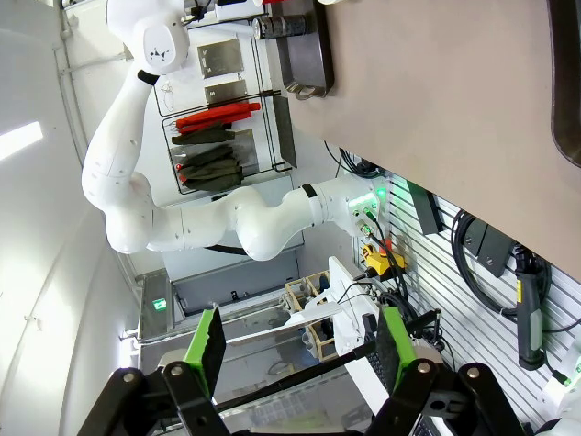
What distance separates the point at (90,285) from the camera in cm?
263.0 centimetres.
Please tell me the depth of the point at (538,67) as seen from the camera. Measure in cm.
22.7 centimetres.
Quick one: depth of the point at (457,259) in cm?
60.1 centimetres.
For this photo, is the point at (312,277) or the point at (370,273) closer to the camera?
The point at (370,273).
